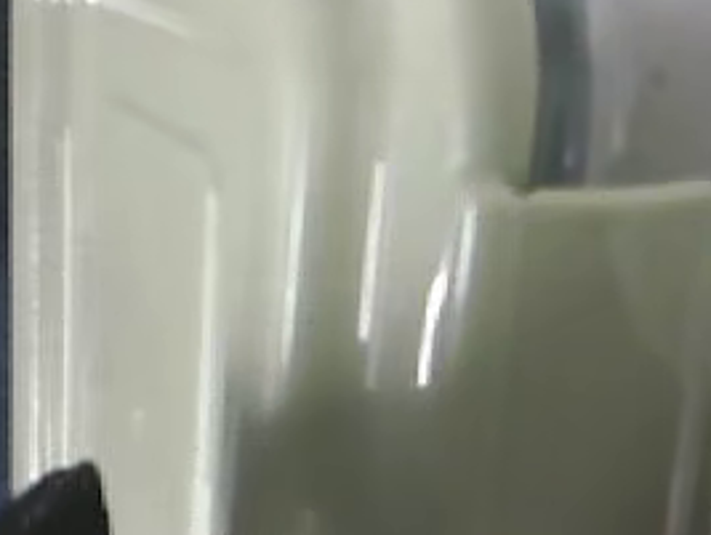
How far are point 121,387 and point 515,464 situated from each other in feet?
0.200

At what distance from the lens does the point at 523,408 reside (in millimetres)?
105

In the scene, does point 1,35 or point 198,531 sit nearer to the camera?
point 198,531

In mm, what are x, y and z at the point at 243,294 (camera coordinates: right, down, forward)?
(-10, 2, 121)

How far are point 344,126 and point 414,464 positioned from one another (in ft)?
0.093

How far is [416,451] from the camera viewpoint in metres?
0.107

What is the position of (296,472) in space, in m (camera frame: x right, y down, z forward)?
(-0.005, 0.018, 0.116)

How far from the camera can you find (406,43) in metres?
0.103

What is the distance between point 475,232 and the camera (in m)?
0.101

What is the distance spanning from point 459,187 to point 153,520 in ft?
0.216

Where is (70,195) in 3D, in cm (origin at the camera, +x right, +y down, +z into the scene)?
(-3.4, -0.9, 16.0)

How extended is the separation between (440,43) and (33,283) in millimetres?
91

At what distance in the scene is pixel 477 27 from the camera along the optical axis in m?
0.098

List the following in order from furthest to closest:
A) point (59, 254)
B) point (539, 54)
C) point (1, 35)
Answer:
point (1, 35) > point (59, 254) > point (539, 54)

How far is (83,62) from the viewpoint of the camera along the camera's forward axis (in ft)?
0.499

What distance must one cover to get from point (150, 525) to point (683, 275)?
0.230 ft

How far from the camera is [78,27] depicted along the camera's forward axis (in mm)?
152

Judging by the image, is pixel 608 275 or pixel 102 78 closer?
pixel 608 275

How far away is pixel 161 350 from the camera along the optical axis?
140 millimetres

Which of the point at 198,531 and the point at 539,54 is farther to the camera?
the point at 198,531

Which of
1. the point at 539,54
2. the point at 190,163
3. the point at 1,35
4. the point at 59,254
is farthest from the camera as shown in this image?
the point at 1,35

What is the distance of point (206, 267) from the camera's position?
0.421 ft

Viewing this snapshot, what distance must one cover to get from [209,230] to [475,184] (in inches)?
1.41
